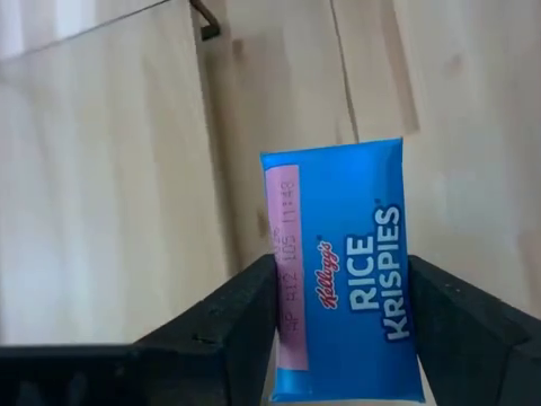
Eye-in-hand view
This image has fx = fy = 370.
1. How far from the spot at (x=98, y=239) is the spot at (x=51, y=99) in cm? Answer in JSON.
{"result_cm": 12.2}
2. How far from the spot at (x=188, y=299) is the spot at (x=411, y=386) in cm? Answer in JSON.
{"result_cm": 18.5}
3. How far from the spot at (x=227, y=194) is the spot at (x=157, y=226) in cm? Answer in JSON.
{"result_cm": 6.0}
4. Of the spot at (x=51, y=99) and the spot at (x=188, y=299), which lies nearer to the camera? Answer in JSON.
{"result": "spot at (x=188, y=299)"}
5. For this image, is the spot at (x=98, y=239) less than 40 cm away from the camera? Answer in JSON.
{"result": true}
